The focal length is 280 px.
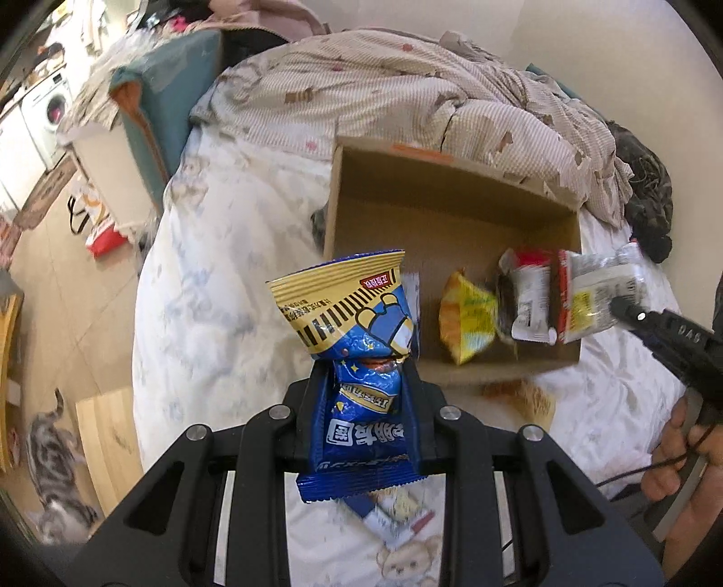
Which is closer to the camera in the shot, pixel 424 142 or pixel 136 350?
pixel 136 350

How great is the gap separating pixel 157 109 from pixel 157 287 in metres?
0.278

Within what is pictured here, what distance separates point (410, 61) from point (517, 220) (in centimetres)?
43.6

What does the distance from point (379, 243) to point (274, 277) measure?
0.416 ft

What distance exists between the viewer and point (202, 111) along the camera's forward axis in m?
0.422

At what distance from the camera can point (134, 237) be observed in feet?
2.404

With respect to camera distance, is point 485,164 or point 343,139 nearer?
point 343,139

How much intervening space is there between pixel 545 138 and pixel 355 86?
0.389 meters

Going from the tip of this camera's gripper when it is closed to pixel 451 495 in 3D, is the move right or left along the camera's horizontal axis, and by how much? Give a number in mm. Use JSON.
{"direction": "right", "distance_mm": 20}

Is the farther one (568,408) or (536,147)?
(536,147)

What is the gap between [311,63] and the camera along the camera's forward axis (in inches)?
18.17

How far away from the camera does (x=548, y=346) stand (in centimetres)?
28.8

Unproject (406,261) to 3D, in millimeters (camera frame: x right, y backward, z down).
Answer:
(48, -306, -31)

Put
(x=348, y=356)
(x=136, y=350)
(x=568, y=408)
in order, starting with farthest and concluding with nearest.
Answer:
1. (x=568, y=408)
2. (x=136, y=350)
3. (x=348, y=356)

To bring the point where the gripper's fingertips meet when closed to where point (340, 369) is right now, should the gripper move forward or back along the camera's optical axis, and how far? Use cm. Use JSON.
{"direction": "back", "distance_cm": 3.3}

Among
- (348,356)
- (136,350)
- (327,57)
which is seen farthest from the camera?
(327,57)

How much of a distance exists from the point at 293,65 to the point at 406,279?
561mm

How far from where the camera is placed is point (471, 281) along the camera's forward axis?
0.320 metres

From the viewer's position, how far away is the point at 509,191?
241mm

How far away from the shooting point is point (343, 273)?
0.109 m

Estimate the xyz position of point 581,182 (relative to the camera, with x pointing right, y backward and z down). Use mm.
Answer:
(446, -409, -219)

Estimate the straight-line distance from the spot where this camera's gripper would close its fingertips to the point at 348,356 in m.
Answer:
0.035

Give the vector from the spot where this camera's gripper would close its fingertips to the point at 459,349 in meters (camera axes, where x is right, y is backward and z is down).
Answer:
(0.094, -0.127, 0.024)

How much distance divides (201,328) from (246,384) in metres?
0.080

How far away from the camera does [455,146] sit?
0.437m

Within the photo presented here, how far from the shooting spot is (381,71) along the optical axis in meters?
0.468

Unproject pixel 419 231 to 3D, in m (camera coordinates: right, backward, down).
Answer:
(0.065, -0.312, -0.066)
